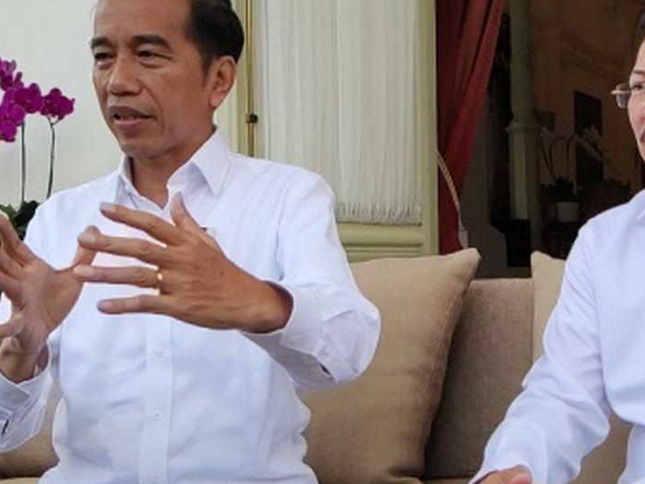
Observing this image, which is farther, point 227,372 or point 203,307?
point 227,372

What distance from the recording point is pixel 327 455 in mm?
2035

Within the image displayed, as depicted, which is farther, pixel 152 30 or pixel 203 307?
pixel 152 30

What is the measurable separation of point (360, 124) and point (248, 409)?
2.04m

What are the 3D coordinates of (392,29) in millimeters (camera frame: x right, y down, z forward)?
(206, -625, 3678)

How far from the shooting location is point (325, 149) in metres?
3.45

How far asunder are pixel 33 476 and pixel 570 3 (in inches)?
230

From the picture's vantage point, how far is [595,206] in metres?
7.55

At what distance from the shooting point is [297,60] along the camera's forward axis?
133 inches

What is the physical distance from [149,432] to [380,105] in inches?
85.0

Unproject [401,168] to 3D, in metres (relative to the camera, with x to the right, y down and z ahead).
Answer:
(0.23, -0.22, 3.69)

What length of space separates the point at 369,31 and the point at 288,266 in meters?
2.13

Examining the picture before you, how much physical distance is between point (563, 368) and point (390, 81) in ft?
7.09

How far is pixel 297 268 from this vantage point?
1568mm

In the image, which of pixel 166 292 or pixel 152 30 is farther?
pixel 152 30

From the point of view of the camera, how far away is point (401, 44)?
12.1 feet

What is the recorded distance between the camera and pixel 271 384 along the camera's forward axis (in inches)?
63.9

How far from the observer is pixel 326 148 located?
3.46 metres

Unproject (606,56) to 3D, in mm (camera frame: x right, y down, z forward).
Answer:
(1854, -1212, 8089)

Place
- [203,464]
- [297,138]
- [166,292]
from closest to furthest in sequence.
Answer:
[166,292] → [203,464] → [297,138]

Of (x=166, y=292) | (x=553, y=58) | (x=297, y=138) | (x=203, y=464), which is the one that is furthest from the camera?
(x=553, y=58)

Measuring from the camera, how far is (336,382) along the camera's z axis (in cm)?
149

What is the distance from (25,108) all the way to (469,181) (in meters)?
3.57
